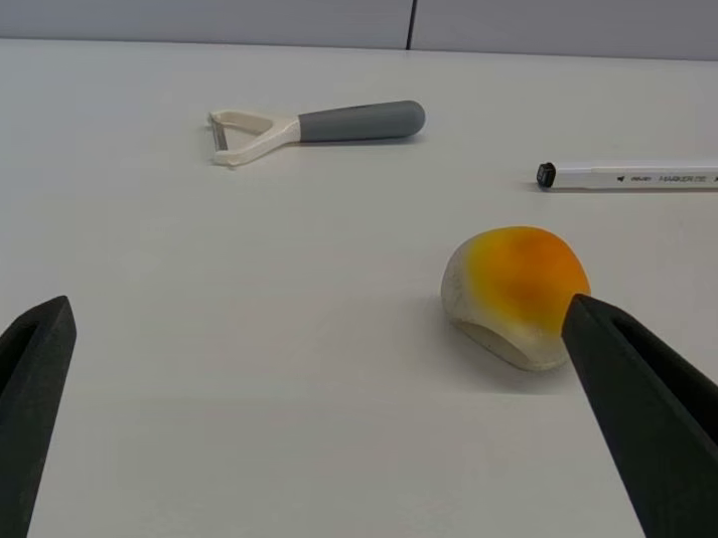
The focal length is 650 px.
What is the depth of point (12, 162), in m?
0.398
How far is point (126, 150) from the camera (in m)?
0.414
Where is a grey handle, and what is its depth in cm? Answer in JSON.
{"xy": [383, 119], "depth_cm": 41.8}
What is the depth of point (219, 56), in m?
0.558
